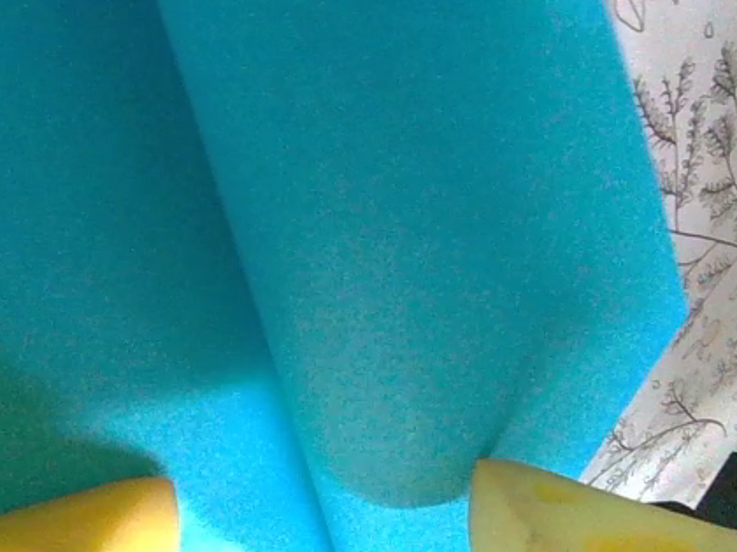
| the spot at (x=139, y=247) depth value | 2.9 inches. |
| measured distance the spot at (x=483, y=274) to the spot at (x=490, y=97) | 1.1 inches. |
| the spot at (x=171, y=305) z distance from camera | 3.1 inches. |
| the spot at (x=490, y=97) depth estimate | 3.8 inches. |
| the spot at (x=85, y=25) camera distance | 2.4 inches. |
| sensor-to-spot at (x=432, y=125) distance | 3.6 inches. |
